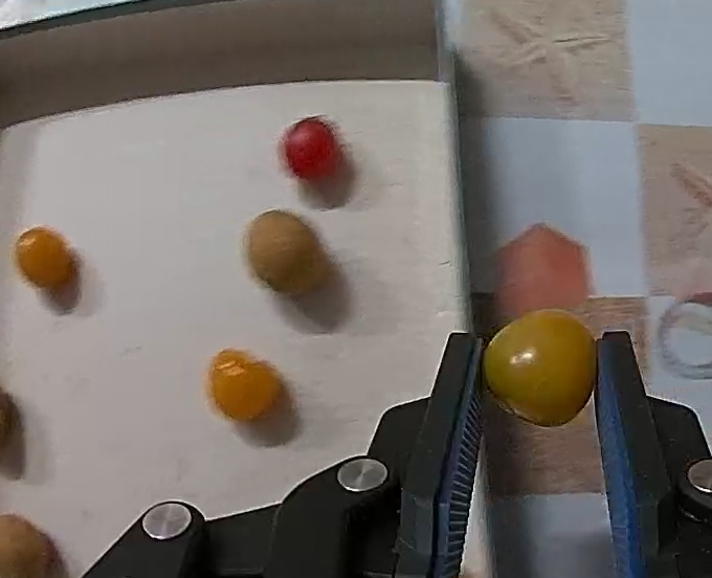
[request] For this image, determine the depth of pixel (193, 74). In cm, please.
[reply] Approx. 24cm.
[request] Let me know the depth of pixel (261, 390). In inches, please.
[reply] Approx. 7in.
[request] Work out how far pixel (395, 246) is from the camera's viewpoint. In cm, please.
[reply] Approx. 21cm.
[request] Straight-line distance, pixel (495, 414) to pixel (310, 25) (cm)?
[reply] Approx. 15cm.
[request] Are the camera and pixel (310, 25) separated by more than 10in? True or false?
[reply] False.
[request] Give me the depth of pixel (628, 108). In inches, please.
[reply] Approx. 8in.
